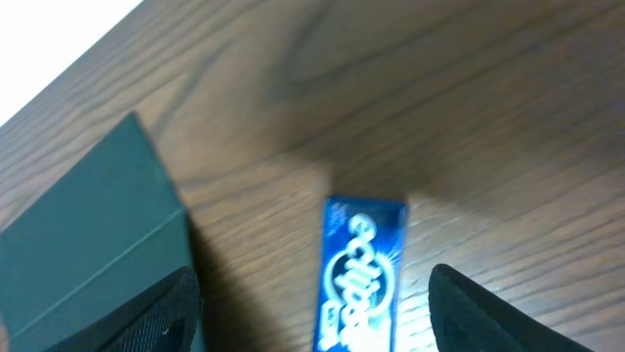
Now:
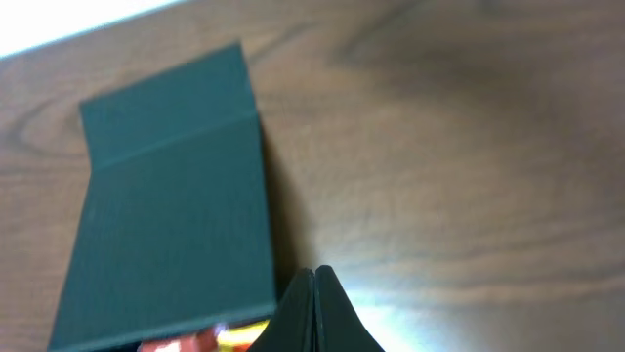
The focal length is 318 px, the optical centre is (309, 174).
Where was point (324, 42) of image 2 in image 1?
[247, 73]
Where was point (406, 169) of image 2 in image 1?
[444, 248]
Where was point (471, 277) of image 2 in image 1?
out of view
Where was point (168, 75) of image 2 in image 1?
[61, 187]
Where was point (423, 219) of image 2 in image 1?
hidden
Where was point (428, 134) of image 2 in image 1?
[464, 176]
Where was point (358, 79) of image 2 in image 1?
[316, 115]
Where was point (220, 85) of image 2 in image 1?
[125, 183]
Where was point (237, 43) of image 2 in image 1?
[131, 115]
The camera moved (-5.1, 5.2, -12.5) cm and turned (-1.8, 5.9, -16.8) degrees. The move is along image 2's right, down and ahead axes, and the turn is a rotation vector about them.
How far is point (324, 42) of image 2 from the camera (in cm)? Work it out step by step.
Match in image 1: (247, 73)
Lens distortion: small
Corrected for the turn = (247, 73) rotated by (1.8, -5.9, 16.8) degrees = (247, 41)
Disparity in x = 247 − 324 = -77 px
Pixels from centre = 247 − 309 = -62 px
Depth = (focal length × move right − pixels from centre × move ahead) ÷ disparity = (318 × (-5.1) − (-62) × (-12.5)) ÷ (-77) = (-1621.8 − 775) ÷ (-77) = -2396.8 ÷ (-77) = 31.1 cm
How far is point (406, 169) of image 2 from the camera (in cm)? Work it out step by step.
Match in image 1: (444, 248)
Lens distortion: small
Corrected for the turn = (444, 248) rotated by (1.8, -5.9, 16.8) degrees = (382, 265)
Disparity in y = 265 − 169 = 96 px
Pixels from centre = 265 − 174 = 91 px
Depth = (focal length × move down − pixels from centre × move ahead) ÷ disparity = (318 × 5.2 − 91 × (-12.5)) ÷ 96 = (1653.6 − (-1137.5)) ÷ 96 = 2791.1 ÷ 96 = 29.1 cm
